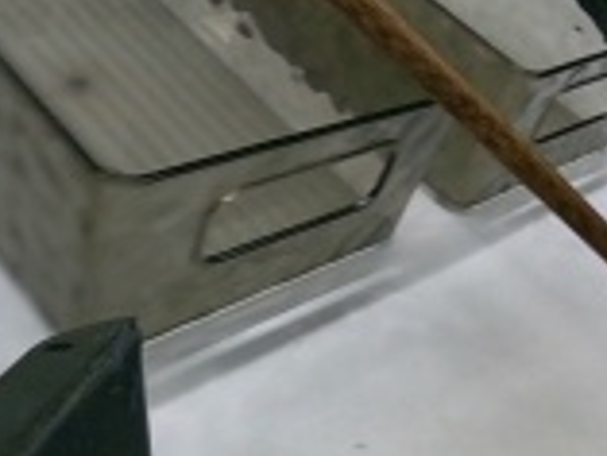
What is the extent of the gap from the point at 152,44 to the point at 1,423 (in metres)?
0.348

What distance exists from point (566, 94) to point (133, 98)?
19.0 centimetres

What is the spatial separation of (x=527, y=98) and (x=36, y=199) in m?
0.198

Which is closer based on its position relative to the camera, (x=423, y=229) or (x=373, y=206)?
(x=373, y=206)

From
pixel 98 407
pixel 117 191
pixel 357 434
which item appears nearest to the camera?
pixel 98 407

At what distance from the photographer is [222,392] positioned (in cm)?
27.3

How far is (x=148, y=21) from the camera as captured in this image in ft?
1.376

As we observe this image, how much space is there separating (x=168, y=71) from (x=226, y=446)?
0.644 ft

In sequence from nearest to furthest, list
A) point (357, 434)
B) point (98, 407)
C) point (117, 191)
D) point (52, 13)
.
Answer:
1. point (98, 407)
2. point (117, 191)
3. point (357, 434)
4. point (52, 13)

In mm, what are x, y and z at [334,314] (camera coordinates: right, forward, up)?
(12, 313, -33)

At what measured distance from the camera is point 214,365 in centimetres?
28.0

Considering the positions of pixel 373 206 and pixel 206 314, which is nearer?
pixel 206 314

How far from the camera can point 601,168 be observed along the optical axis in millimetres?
452

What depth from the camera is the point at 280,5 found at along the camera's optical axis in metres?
0.372

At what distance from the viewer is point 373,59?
33.8 cm

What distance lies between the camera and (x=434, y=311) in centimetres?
33.1

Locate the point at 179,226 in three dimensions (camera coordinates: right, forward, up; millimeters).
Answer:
(-34, 244, 0)

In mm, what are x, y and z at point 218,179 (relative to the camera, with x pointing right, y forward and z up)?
(-23, 239, 13)

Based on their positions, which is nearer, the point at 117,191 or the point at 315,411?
the point at 117,191

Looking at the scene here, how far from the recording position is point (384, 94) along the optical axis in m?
0.337

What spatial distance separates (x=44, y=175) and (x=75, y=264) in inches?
1.02

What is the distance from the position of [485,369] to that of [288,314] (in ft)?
0.258

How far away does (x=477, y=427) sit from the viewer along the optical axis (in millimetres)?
292
